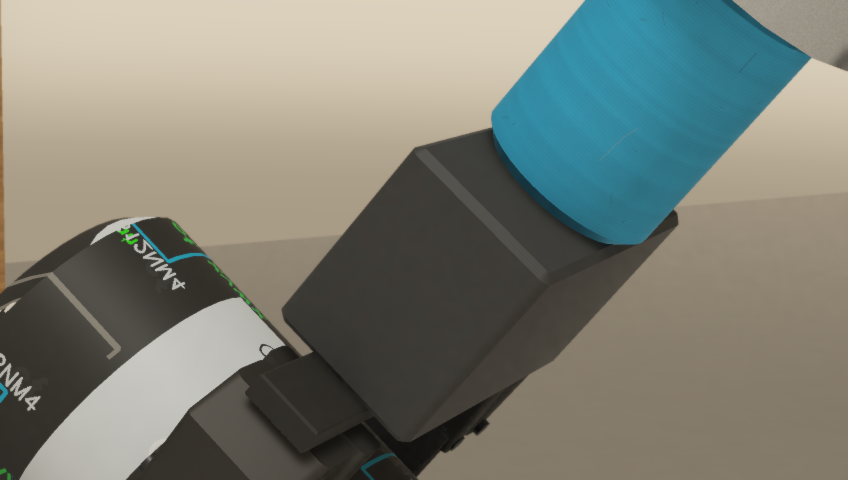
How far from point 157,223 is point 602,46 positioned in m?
0.13

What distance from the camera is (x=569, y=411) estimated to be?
351.2 centimetres

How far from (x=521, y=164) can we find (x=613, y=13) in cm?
3.5

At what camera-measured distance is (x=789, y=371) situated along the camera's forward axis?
3809 millimetres

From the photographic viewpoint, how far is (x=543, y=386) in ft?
12.01

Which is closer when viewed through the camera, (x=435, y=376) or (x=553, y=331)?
(x=435, y=376)

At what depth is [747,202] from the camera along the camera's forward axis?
5.47 meters

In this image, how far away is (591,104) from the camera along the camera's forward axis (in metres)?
0.38

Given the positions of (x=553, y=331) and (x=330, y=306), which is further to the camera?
(x=553, y=331)

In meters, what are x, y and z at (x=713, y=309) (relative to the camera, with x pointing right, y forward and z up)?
(0.622, 4.272, -0.149)

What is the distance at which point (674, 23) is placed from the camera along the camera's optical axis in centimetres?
37.1

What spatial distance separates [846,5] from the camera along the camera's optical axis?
35.9cm

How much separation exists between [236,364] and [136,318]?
24mm

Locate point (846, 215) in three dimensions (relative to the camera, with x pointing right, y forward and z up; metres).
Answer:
(1.134, 5.335, 0.066)

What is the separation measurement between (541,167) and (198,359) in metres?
0.09

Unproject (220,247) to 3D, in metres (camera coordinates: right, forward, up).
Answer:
(-0.484, 4.724, -0.018)

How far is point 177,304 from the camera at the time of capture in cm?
43.8

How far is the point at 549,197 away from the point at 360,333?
0.04 metres

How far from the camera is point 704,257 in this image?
15.661 ft

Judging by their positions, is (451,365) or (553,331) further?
(553,331)
